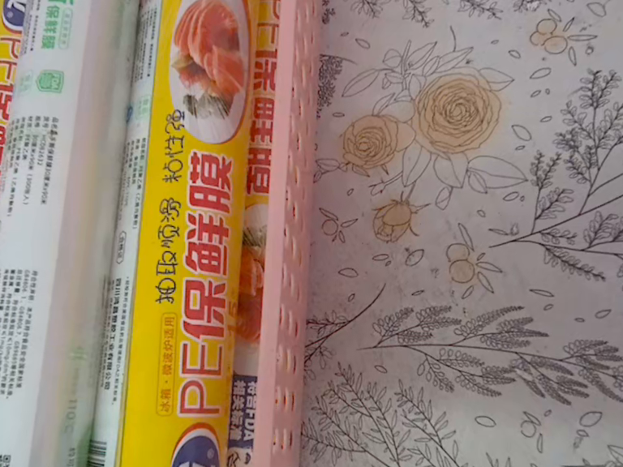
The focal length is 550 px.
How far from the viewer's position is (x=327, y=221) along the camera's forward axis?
26.8cm

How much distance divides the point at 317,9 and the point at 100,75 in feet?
0.377

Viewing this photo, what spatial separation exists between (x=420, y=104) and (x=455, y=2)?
0.053m

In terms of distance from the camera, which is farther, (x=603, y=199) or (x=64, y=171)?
(x=603, y=199)

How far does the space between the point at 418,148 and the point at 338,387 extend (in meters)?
0.112

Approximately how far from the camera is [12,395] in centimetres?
19.4

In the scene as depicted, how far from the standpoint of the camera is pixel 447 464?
22.5 cm

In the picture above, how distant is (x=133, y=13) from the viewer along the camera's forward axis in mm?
254

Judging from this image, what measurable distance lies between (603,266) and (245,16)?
177mm

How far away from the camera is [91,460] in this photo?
20.2 cm

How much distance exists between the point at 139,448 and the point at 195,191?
9.1 cm

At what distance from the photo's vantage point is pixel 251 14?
237 mm

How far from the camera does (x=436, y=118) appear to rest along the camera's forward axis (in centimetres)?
27.4

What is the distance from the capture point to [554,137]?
0.260 meters

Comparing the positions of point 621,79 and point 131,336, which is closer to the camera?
point 131,336

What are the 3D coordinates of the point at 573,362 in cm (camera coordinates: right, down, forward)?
(10.7, 5.0, 22.9)

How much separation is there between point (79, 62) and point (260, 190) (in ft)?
0.300

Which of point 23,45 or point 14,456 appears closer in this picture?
point 14,456

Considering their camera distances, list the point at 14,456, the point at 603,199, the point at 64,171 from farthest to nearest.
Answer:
1. the point at 603,199
2. the point at 64,171
3. the point at 14,456

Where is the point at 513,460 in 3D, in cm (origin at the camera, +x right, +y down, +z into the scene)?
(8.2, 8.7, 22.1)

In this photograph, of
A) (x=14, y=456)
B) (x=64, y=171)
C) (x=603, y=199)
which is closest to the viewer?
(x=14, y=456)

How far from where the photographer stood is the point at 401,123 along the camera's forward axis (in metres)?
0.277

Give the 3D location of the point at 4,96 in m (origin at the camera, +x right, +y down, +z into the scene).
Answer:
(-0.164, -0.066, 0.289)
